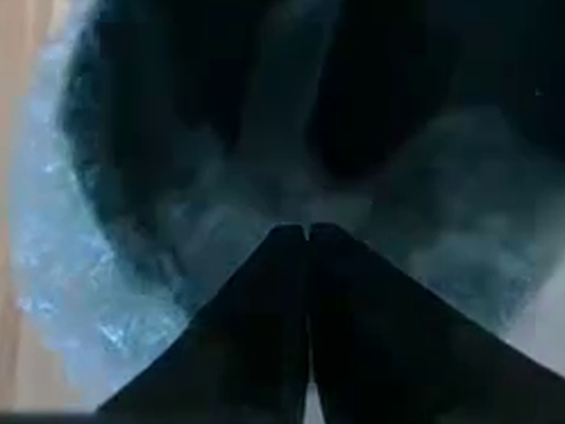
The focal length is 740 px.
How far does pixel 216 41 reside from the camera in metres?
0.12

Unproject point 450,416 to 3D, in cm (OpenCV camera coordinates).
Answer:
(1.3, 1.6, 5.9)

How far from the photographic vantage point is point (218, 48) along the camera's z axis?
117 millimetres

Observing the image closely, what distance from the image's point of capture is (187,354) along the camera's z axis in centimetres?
6.8

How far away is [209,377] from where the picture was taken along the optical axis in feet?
0.21

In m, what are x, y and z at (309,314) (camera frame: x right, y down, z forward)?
(0.003, 0.012, 0.089)

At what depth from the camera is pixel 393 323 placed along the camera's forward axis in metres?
0.08

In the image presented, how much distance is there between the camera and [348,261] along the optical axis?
92mm

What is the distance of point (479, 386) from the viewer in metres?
0.06

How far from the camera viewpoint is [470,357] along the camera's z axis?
0.07 meters

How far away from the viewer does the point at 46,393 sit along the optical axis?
0.590 ft
